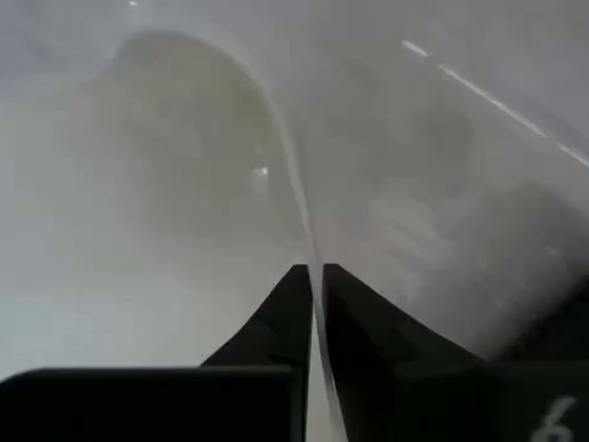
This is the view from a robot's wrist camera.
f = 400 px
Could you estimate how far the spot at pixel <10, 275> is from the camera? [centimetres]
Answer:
19.9
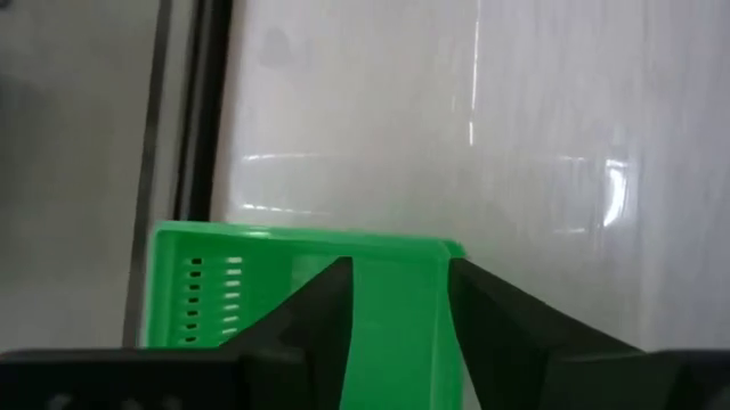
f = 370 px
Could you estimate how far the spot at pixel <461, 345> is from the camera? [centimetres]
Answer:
9.4
